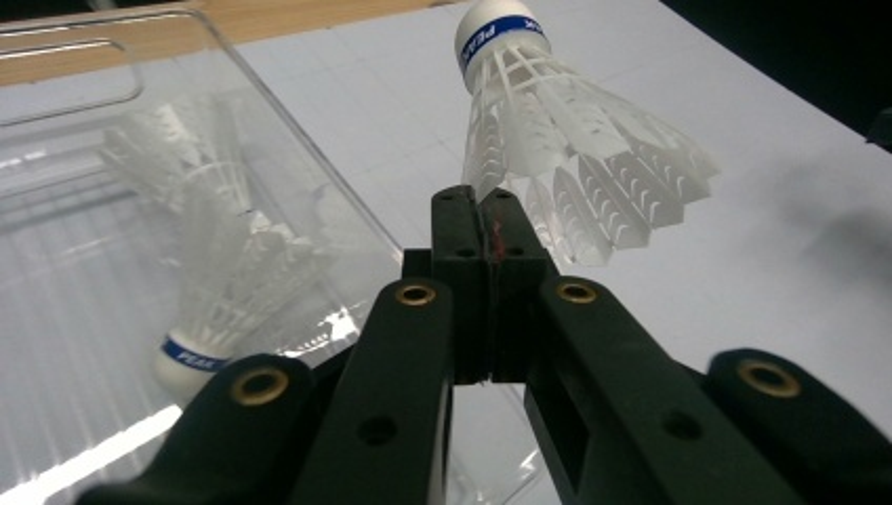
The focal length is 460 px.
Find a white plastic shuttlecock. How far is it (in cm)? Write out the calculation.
Location: (171, 148)
Opposite edges: (173, 102), (176, 212)
Size in pixels = √((176 − 173)² + (212 − 102)²) = 110 px
Physical size ≈ 4.9 cm
Distance from the camera = focal length × physical size ÷ size in pixels = 460 × 4.9 ÷ 110 = 20.5 cm
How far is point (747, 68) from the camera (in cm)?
48.8
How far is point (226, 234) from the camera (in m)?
0.158
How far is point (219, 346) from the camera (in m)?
0.177
